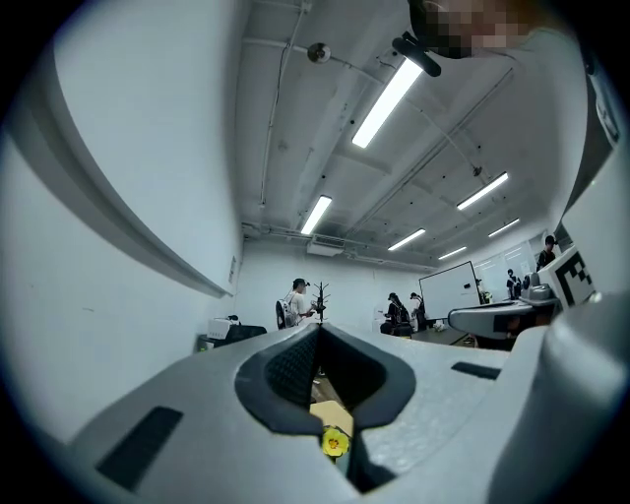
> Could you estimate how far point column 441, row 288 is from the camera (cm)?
approx. 237.8 cm
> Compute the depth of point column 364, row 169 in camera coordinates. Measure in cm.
approx. 247.7 cm
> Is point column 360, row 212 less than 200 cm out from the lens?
no
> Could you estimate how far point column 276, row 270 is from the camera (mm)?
approx. 4049 mm
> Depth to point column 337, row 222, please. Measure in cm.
approx. 393.4 cm
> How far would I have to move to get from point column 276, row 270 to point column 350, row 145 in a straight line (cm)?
approx. 342.4 cm
